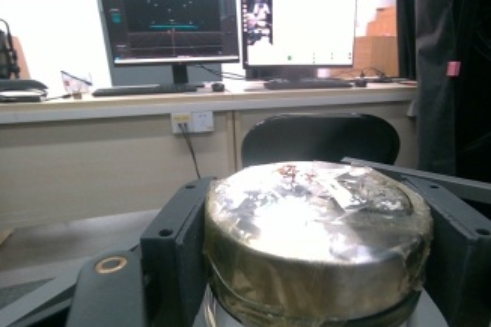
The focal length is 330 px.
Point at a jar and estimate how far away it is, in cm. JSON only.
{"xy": [317, 247], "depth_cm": 6.5}
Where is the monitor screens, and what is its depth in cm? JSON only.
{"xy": [298, 33], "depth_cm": 168.8}
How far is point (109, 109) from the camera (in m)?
1.276
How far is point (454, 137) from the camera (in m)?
1.390
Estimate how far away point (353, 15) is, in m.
1.712
